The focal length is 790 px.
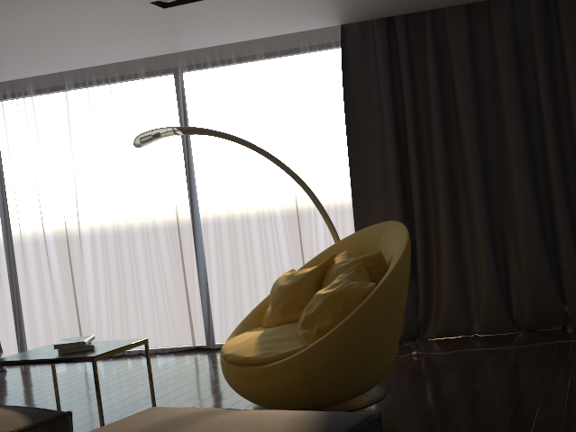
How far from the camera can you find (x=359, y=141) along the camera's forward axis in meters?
6.22

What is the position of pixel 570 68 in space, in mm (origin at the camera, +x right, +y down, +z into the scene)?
(2041, -1066, 5680)

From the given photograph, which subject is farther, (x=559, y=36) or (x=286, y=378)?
(x=559, y=36)

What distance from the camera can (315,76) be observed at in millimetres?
6684

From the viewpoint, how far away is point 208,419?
2.67m

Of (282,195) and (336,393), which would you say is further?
(282,195)

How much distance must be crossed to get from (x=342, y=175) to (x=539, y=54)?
1.83 meters

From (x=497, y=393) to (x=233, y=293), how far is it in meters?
3.16

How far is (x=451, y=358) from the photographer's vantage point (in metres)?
5.38

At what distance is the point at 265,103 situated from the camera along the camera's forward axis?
22.4 ft

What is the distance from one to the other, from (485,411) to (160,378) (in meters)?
2.81

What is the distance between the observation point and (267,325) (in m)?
4.92

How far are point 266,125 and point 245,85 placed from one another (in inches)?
15.3

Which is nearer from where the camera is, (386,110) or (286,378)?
(286,378)

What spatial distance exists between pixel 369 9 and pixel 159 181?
2482 millimetres

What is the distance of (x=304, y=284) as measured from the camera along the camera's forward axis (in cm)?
474

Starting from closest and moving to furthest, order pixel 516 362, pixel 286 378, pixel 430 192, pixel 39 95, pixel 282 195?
pixel 286 378, pixel 516 362, pixel 430 192, pixel 282 195, pixel 39 95

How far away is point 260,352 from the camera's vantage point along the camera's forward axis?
13.9ft

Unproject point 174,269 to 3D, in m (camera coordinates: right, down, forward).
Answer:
(-1.00, 0.48, 7.10)

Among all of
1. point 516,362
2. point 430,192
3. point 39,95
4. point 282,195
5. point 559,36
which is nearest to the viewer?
point 516,362

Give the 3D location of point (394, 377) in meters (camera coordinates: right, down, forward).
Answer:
(0.68, 1.04, 5.00)

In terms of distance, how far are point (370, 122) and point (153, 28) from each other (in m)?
1.76

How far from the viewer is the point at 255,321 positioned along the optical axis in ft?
16.9
